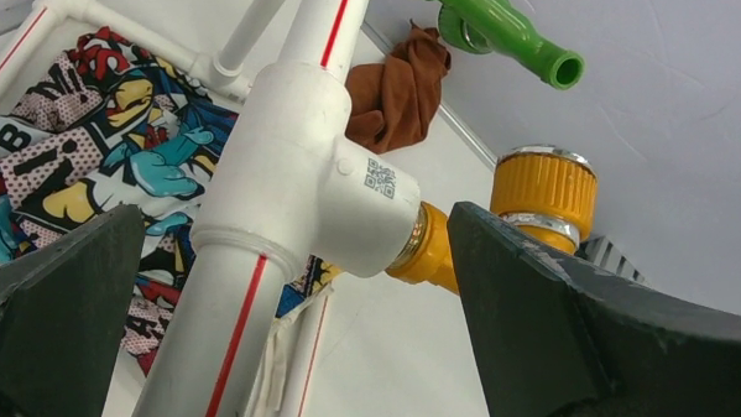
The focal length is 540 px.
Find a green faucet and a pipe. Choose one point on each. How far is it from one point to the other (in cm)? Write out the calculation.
Green faucet: pixel (484, 27), depth: about 27.2 cm
Pipe: pixel (193, 401), depth: about 11.9 cm
Gap across the image: about 16.5 cm
Depth gap = 27.2 - 11.9 = 15.3 cm
Straight-line distance = sqrt(gap across the image^2 + depth gap^2) = sqrt(16.5^2 + 15.3^2) = 22.5 cm
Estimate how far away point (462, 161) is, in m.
0.762
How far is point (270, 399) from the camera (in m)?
0.505
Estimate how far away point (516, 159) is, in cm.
21.4
